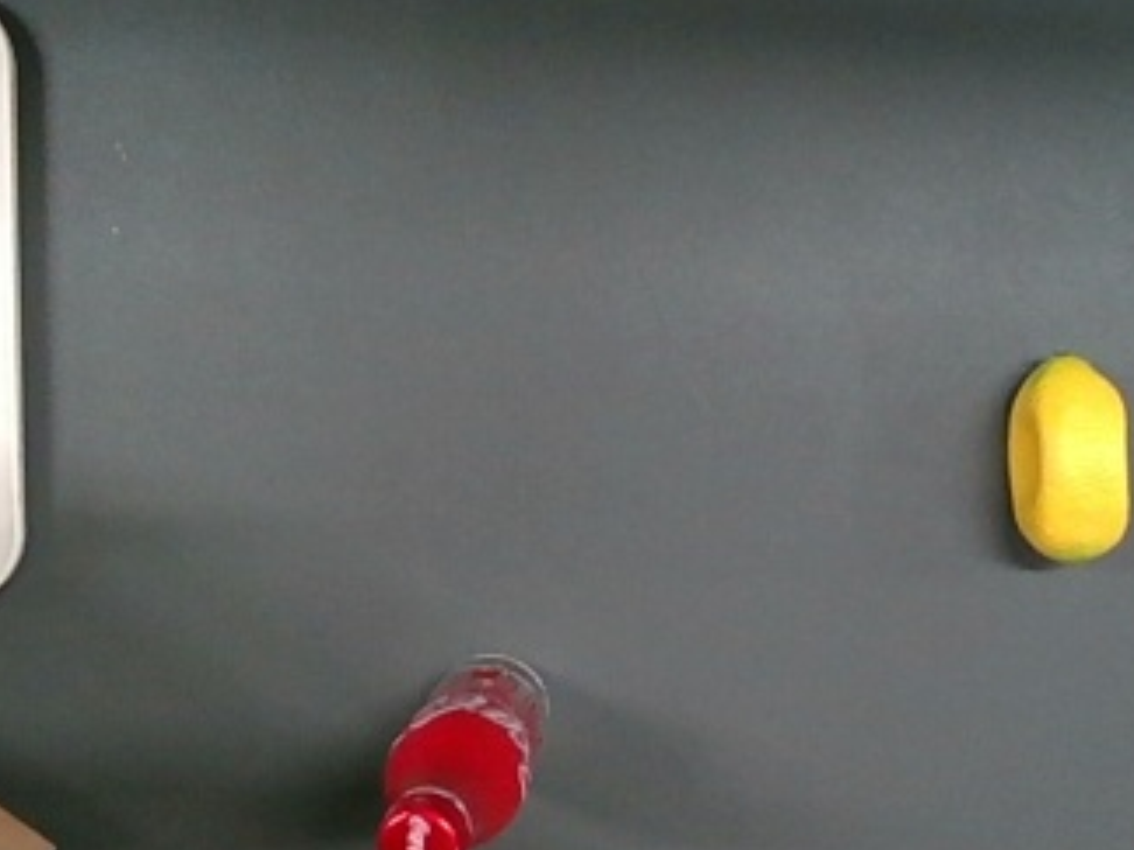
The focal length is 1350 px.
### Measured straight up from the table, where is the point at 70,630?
0 millimetres.

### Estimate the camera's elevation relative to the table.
595 millimetres.

